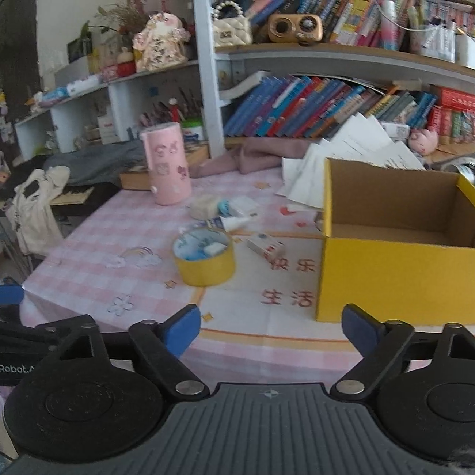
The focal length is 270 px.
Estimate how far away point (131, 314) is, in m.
0.315
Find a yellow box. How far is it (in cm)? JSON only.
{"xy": [417, 249], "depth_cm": 21.8}
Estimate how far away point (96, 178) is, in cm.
64.5
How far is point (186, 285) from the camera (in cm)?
35.8
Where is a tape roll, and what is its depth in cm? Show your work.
Position in the image: (208, 271)
Opposite edges: (174, 259), (233, 254)
Size in the image = sqrt((233 - 174)**2 + (259 - 254)**2) = 59 px
Physical size ~ 7.9 cm
Depth = focal length * physical size / size in the image = 270 * 7.9 / 59 = 36.2 cm
